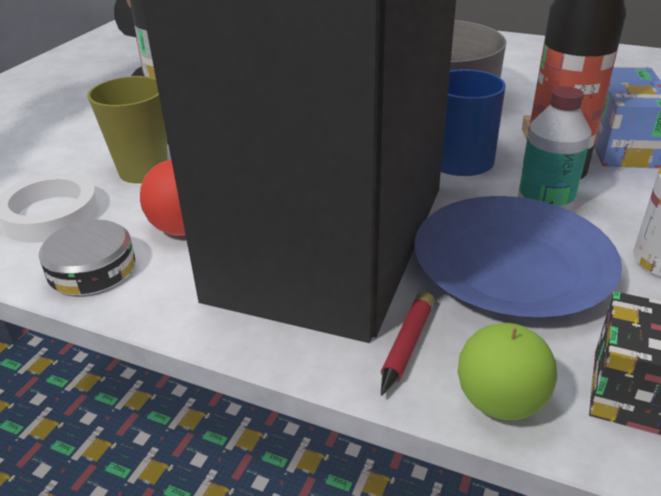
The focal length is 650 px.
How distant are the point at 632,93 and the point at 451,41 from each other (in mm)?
267

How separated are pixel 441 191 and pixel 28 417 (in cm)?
133.0

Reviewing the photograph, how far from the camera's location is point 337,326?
558mm

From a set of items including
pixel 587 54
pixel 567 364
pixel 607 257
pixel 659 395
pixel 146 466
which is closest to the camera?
pixel 659 395

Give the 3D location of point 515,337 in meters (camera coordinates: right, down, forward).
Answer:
(0.132, 0.064, 0.465)

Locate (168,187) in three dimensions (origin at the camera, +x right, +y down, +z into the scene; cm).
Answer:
(-15.9, -6.0, 64.1)

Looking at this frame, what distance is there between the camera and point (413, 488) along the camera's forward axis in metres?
1.437

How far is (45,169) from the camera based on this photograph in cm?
81.3

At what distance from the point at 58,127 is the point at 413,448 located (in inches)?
26.99

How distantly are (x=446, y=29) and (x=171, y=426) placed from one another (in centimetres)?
127.2

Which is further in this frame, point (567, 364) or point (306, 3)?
point (567, 364)

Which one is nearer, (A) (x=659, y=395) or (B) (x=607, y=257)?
(A) (x=659, y=395)

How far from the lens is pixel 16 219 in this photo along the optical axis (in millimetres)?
679

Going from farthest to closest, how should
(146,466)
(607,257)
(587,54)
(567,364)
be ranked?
(146,466) > (587,54) > (607,257) > (567,364)

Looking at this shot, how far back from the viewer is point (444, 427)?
48.4 cm

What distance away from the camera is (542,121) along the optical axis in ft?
2.171

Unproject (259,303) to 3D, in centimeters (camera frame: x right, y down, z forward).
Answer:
(-6.2, 4.9, 57.5)

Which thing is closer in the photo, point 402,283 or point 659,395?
point 659,395

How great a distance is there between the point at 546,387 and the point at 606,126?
443mm

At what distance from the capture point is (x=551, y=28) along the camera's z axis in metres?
0.683

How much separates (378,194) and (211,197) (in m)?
0.138

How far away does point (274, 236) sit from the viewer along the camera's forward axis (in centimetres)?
52.2

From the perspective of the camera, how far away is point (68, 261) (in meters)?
0.600
